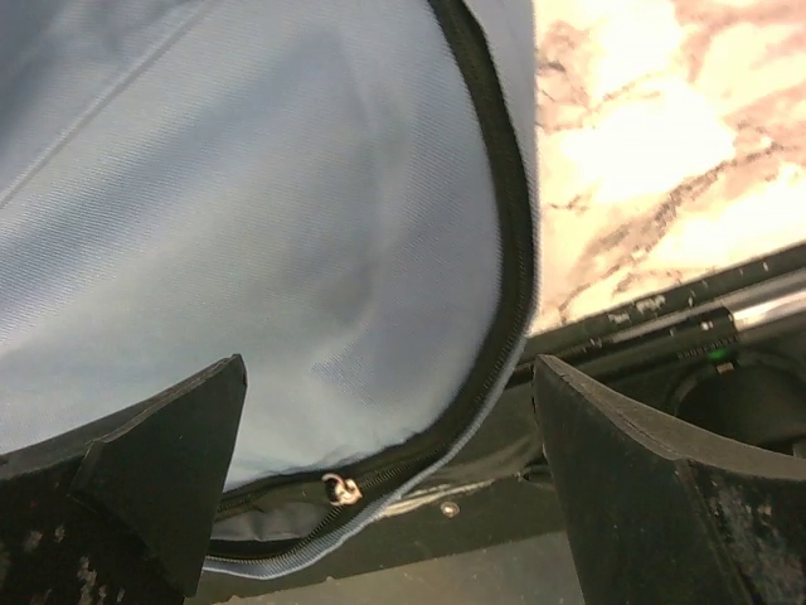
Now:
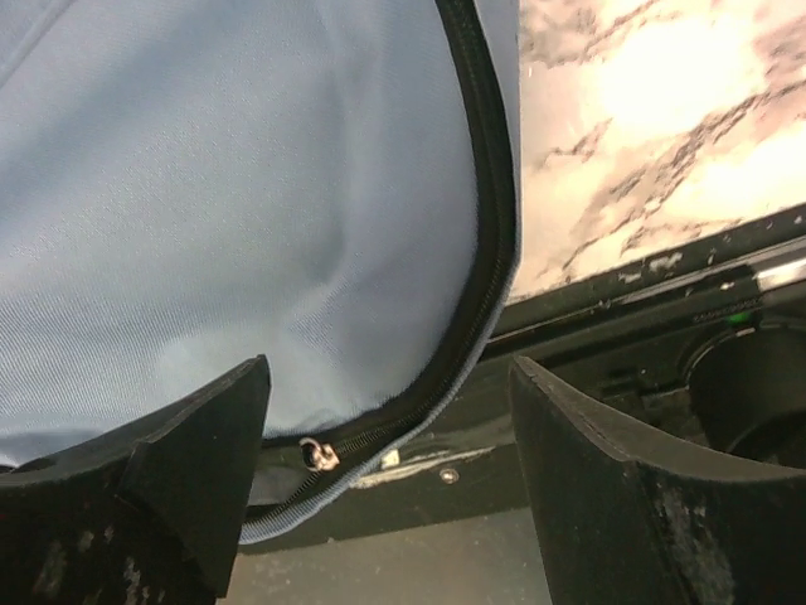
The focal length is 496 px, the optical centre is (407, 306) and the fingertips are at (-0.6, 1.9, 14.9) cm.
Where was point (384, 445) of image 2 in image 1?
[408, 478]
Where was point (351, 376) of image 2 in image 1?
[373, 414]
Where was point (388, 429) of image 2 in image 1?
[411, 463]
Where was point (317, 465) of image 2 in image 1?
[340, 500]
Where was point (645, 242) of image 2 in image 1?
[632, 287]
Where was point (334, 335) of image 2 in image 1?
[357, 376]
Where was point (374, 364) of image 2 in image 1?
[398, 402]
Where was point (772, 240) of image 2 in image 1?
[743, 283]
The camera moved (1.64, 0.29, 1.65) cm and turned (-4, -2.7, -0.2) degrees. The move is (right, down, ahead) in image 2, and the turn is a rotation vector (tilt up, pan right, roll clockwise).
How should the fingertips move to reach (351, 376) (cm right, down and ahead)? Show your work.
In image 1: (373, 414)
Lens distortion: small
Corrected for the turn = (373, 414) rotated by (4, 2.7, 0.2) degrees = (396, 378)
Shift in x = 396 - 351 = 45 px
Pixels from centre = 396 - 407 = -11 px
Depth = (focal length × move right - pixels from centre × move ahead) / shift = (496 × 1.64 - (-11) × 1.65) / 45 = (813.44 - (-18.15)) / 45 = 831.59 / 45 = 18.5 cm
Right of the camera = (x - centre x) × depth / focal length = (351 - 407) × 18.5 / 496 = -2.1 cm
Down from the camera = (y - centre y) × depth / focal length = (376 - 306) × 18.5 / 496 = 2.6 cm
Offset = (right, down, depth) - fingertips = (-2.1, 2.6, 18.5) - (-0.6, 1.9, 14.9) = (-1.5, 0.7, 3.6) cm
Between the fingers? no
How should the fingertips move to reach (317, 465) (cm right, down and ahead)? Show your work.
In image 1: (340, 500)
Lens distortion: small
Corrected for the turn = (340, 500) rotated by (4, 2.7, 0.2) degrees = (364, 460)
Shift in x = 364 - 317 = 47 px
Pixels from centre = 364 - 407 = -43 px
Depth = (focal length × move right - pixels from centre × move ahead) / shift = (496 × 1.64 - (-43) × 1.65) / 47 = (813.44 - (-70.95)) / 47 = 884.39 / 47 = 18.8 cm
Right of the camera = (x - centre x) × depth / focal length = (317 - 407) × 18.8 / 496 = -3.4 cm
Down from the camera = (y - centre y) × depth / focal length = (465 - 306) × 18.8 / 496 = 6.0 cm
Offset = (right, down, depth) - fingertips = (-3.4, 6.0, 18.8) - (-0.6, 1.9, 14.9) = (-2.8, 4.1, 3.9) cm
Between the fingers? no
